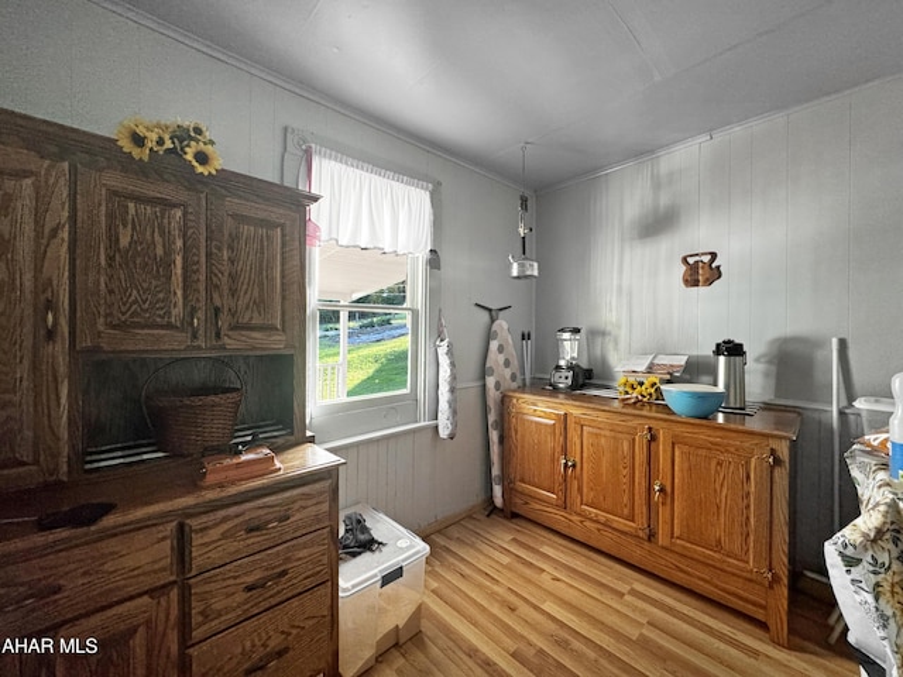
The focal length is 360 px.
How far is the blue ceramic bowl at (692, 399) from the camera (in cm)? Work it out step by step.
Edges: (662, 394), (724, 399)
True size across the line of sight ≈ 31.5 cm
Size in the image = √((724 − 662)² + (399 − 394)²) = 62 px
Depth = focal length × true size / size in the image = 360 × 31.5 / 62 = 182.9 cm
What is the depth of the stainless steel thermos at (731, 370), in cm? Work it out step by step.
Edges: (729, 338), (729, 409)
True size across the line of sight ≈ 38.2 cm
Size in the image = 409 − 338 = 71 px
Depth = focal length × true size / size in the image = 360 × 38.2 / 71 = 193.7 cm
